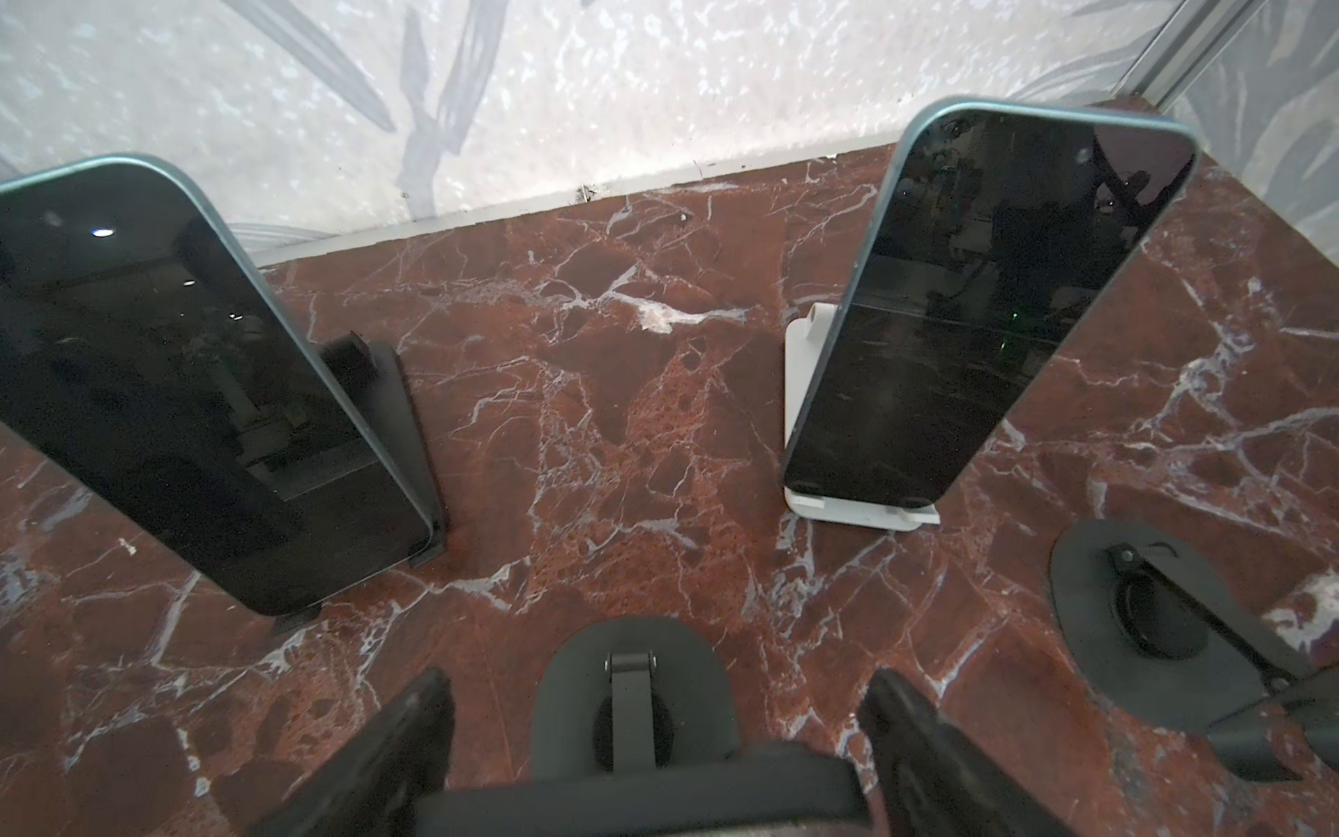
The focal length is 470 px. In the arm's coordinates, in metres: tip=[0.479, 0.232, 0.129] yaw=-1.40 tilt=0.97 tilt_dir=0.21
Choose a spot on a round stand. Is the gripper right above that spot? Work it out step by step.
Round stand: at (690, 684)
Where the gripper would land: (661, 694)
Offset right in the image: about 0.013 m
Offset up in the image: about 0.003 m
Image right, in the arm's axes = (cos(yaw), sin(yaw)) = (cos(-1.40), sin(-1.40)) = (0.170, -0.985)
Image up, in the arm's axes = (-sin(yaw), cos(yaw)) = (0.985, 0.170)
Move = offset right * image right + offset up * image up = 0.013 * (0.170, -0.985) + 0.003 * (0.985, 0.170) = (0.005, -0.012) m
Target = tip + move = (0.479, 0.232) + (0.005, -0.012) = (0.484, 0.220) m
Distance to move = sqrt(0.005^2 + (-0.012)^2) = 0.013 m
Lined up (within 0.02 m)? 0.013 < 0.02, so yes
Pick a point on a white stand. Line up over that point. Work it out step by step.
White stand: at (806, 333)
Where the gripper would land: (661, 694)
Offset right in the image: about 0.085 m
Offset up in the image: about 0.167 m
Image right, in the arm's axes = (cos(yaw), sin(yaw)) = (cos(-1.40), sin(-1.40)) = (0.170, -0.985)
Image up, in the arm's axes = (-sin(yaw), cos(yaw)) = (0.985, 0.170)
Move = offset right * image right + offset up * image up = 0.085 * (0.170, -0.985) + 0.167 * (0.985, 0.170) = (0.179, -0.055) m
Target = tip + move = (0.479, 0.232) + (0.179, -0.055) = (0.658, 0.177) m
Distance to move = sqrt(0.179^2 + (-0.055)^2) = 0.187 m
Already lined up (within 0.02 m)? 0.187 >= 0.02, so no
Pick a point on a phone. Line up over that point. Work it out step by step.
Phone: at (1025, 196)
Where the gripper would land: (661, 694)
Offset right in the image: about 0.102 m
Offset up in the image: about 0.107 m
Image right, in the arm's axes = (cos(yaw), sin(yaw)) = (cos(-1.40), sin(-1.40)) = (0.170, -0.985)
Image up, in the arm's axes = (-sin(yaw), cos(yaw)) = (0.985, 0.170)
Move = offset right * image right + offset up * image up = 0.102 * (0.170, -0.985) + 0.107 * (0.985, 0.170) = (0.123, -0.082) m
Target = tip + move = (0.479, 0.232) + (0.123, -0.082) = (0.602, 0.150) m
Distance to move = sqrt(0.123^2 + (-0.082)^2) = 0.148 m
Already lined up (within 0.02 m)? 0.148 >= 0.02, so no
